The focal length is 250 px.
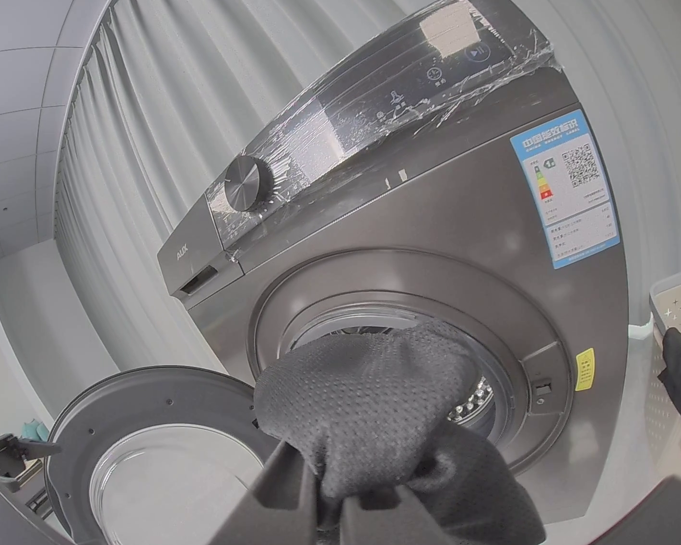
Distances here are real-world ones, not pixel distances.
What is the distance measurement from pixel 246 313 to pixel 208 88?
98.3 cm

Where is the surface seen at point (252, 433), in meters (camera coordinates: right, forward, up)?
(-0.141, 0.343, -0.262)

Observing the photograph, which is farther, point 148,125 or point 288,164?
point 148,125

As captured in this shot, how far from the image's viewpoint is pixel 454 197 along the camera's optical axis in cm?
18.6

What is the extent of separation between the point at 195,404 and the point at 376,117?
42.0cm

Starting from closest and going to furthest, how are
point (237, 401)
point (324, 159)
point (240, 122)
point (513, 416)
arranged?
point (324, 159)
point (513, 416)
point (237, 401)
point (240, 122)

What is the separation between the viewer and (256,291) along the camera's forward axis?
1.021 ft

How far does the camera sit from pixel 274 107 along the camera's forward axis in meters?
0.701

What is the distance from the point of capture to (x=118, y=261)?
1488 mm

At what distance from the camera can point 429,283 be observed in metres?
0.229

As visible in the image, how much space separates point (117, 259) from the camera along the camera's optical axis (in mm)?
1485

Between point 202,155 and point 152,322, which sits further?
point 152,322

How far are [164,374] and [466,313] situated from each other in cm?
40.0

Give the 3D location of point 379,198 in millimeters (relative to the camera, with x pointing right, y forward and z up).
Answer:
(33, 208, 63)

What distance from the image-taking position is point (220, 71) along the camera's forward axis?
73.6cm

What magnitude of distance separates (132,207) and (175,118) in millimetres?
667

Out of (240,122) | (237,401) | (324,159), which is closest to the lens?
(324,159)

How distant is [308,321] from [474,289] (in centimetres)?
19.6

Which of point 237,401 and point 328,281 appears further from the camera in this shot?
point 237,401

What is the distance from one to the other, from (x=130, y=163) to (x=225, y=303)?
140.9 centimetres

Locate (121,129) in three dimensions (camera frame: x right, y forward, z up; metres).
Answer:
(-1.258, 1.014, 0.860)

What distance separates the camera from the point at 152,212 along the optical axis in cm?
110.6

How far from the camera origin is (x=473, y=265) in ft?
0.662
